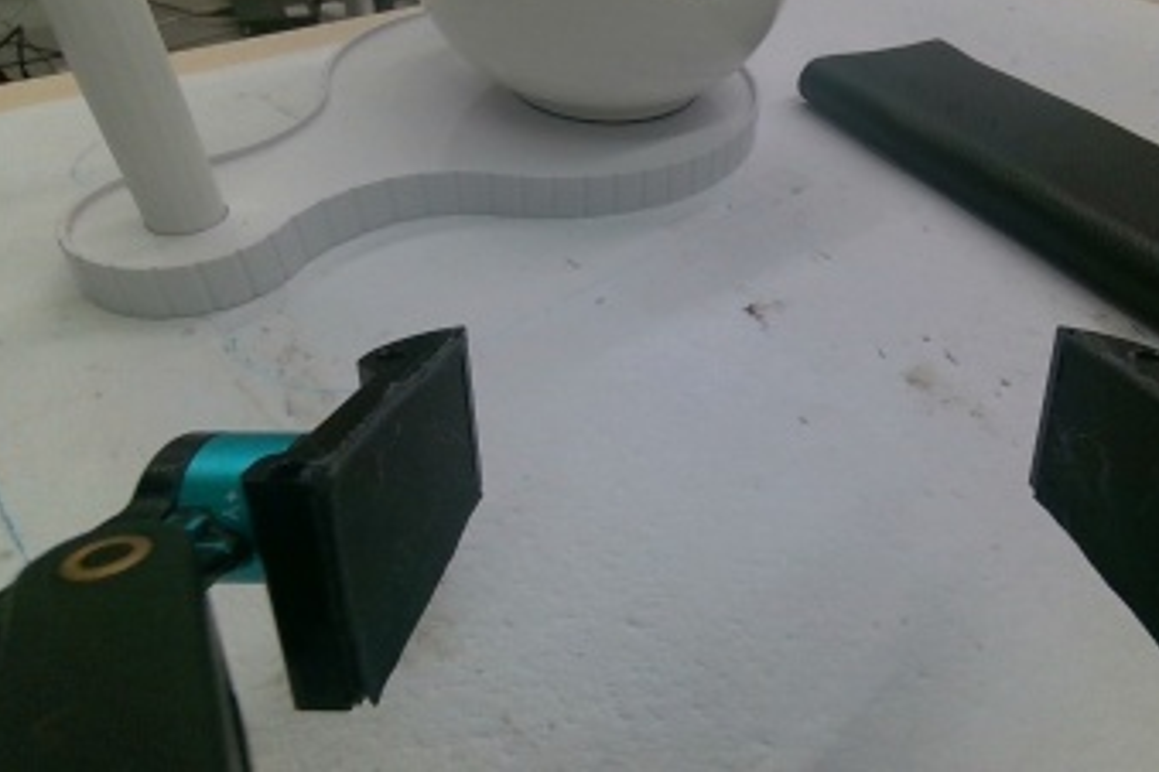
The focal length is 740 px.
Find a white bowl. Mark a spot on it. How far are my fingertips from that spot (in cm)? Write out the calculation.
Where the fingertips would meet: pixel (754, 411), depth: about 11.4 cm
White bowl: pixel (603, 32), depth: about 22.7 cm
Ahead = object depth - fingertip depth = 22.7 - 11.4 = 11.3 cm
Right of the fingertips: about -3.6 cm
Down from the fingertips: about -10.9 cm
Total distance = sqrt(ahead^2 + right^2 + down^2) = sqrt(11.3^2 + (-3.6)^2 + (-10.9)^2) = 16.1 cm
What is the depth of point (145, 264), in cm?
19.1
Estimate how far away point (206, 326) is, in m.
0.196
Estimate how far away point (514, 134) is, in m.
0.261
